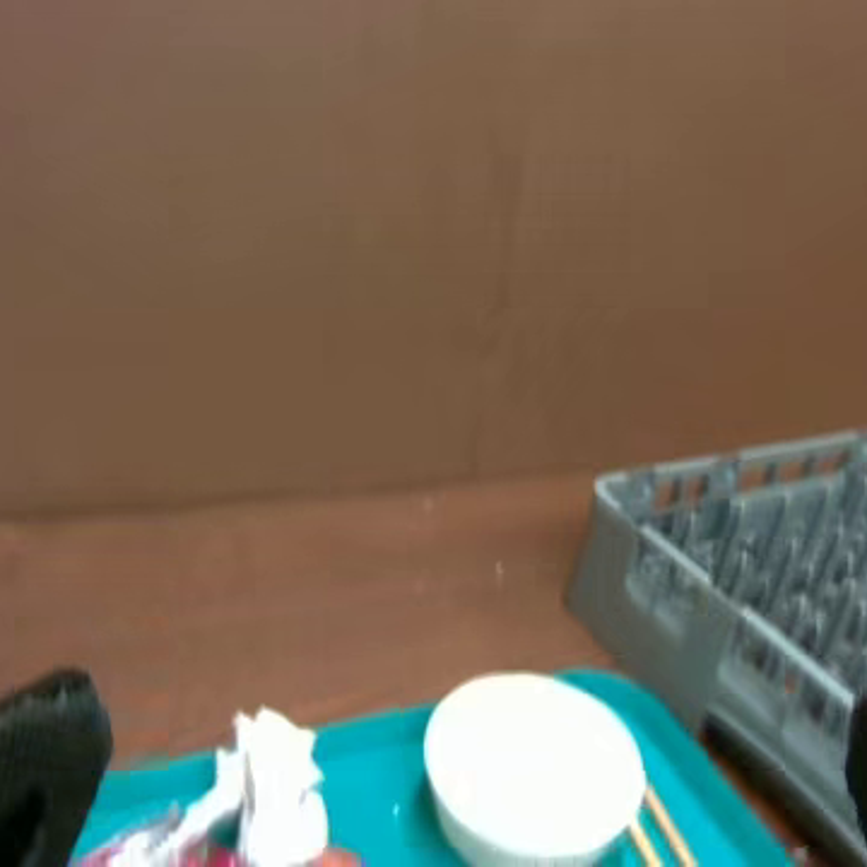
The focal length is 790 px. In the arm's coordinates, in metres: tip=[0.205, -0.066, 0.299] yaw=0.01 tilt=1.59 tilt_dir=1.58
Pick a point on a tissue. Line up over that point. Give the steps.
Tissue: at (273, 776)
Spot straight below the gripper: below the image
Offset right in the image ≈ -0.065 m
Offset up in the image ≈ 0.207 m
Image right, in the arm's axes = (cos(yaw), sin(yaw)) = (cos(0.01), sin(0.01)) = (1.000, 0.010)
Image up, in the arm's axes = (-sin(yaw), cos(yaw)) = (-0.010, 1.000)
Move = offset right · image right + offset up · image up = -0.065 · (1.000, 0.010) + 0.207 · (-0.010, 1.000) = (-0.067, 0.206) m
Target = tip + move = (0.205, -0.066) + (-0.067, 0.206) = (0.138, 0.140) m
Distance to move = √((-0.067)² + 0.206²) = 0.217 m
Lined up before the move (within 0.02 m)? 0.217 ≥ 0.02, so no
